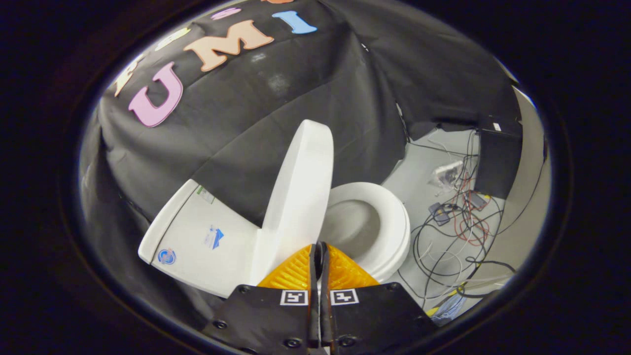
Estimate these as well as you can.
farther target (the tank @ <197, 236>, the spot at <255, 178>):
spot at <255, 178>
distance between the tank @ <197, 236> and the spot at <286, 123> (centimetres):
57.3
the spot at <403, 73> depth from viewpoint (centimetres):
68.8
